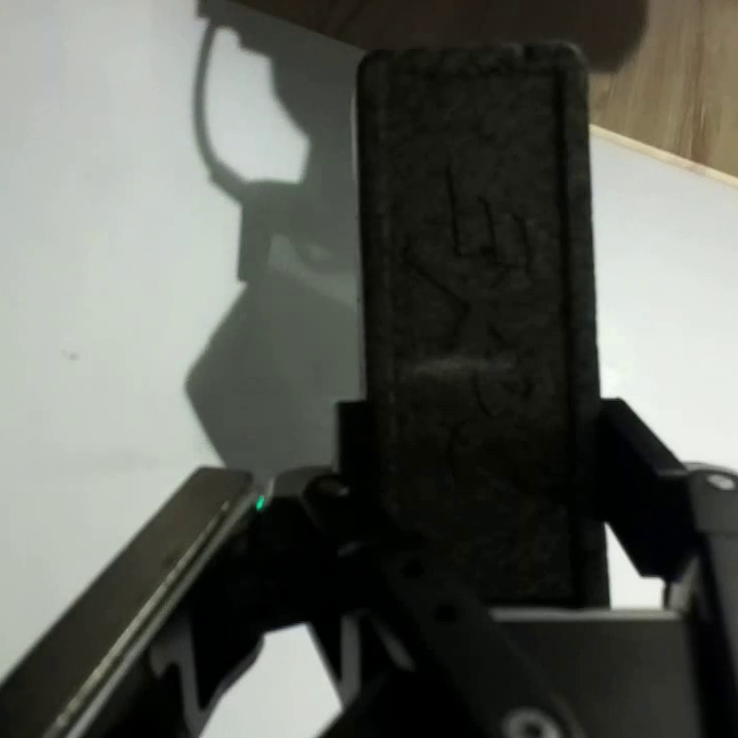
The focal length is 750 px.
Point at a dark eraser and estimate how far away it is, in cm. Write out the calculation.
Location: (475, 188)
Opposite edges: (364, 333), (595, 323)
Span in the image = √((595 − 364)² + (333 − 323)²) = 231 px
Real span ≈ 4.7 cm
Depth = focal length × real span ÷ span in the image = 750 × 4.7 ÷ 231 = 15.3 cm
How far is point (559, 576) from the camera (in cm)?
14.9
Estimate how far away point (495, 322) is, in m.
0.154
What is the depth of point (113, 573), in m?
0.100
